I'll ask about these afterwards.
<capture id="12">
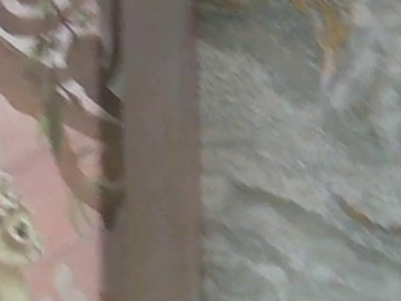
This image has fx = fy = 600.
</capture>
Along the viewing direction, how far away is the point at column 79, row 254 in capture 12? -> Close to 17.3 cm.
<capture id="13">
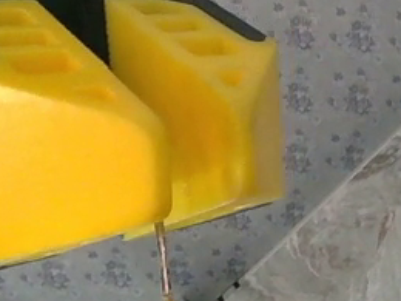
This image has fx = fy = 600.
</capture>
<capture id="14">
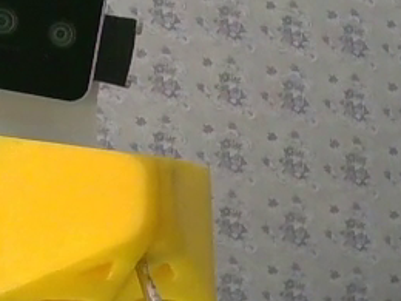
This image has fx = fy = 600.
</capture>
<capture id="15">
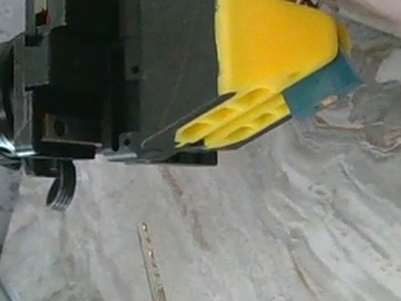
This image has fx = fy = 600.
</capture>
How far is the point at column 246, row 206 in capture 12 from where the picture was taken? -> The camera is 24.5 cm from the point at column 246, row 206 in capture 12.
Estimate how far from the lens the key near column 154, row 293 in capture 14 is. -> Roughly 11.0 cm.
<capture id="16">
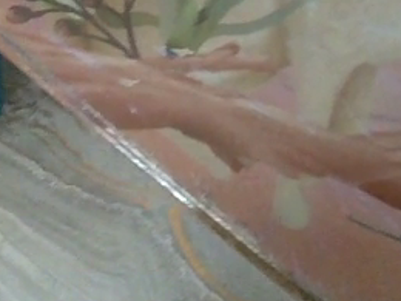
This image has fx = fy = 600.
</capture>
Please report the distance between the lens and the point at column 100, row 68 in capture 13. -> About 10.0 cm.
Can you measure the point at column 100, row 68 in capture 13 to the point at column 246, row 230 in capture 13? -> ~78.0 cm
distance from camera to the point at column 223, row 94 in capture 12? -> Estimated at 25.0 cm.
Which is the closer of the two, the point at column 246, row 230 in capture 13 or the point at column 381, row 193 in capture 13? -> the point at column 381, row 193 in capture 13
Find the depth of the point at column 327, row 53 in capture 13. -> Looks like 81.0 cm.
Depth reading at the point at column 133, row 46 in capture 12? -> Estimated at 19.3 cm.
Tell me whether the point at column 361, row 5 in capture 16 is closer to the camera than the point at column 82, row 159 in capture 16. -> Yes
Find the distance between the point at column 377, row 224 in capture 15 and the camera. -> Approximately 28.0 cm.
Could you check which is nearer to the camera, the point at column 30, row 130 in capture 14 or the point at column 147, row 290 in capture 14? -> The point at column 147, row 290 in capture 14, it seems.
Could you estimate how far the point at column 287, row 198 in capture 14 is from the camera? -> I'd estimate 80.9 cm.
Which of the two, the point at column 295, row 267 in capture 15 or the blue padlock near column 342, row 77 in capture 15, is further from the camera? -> I think the point at column 295, row 267 in capture 15.
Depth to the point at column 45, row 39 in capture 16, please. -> The camera is 8.2 cm from the point at column 45, row 39 in capture 16.
